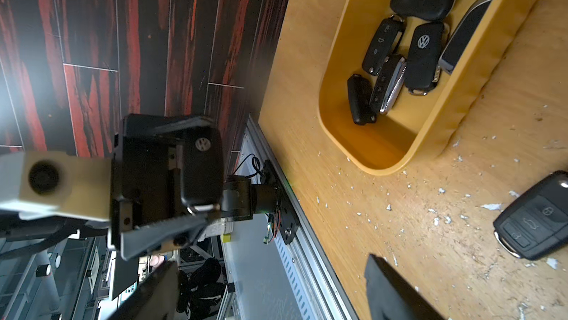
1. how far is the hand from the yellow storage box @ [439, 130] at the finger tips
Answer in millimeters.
190
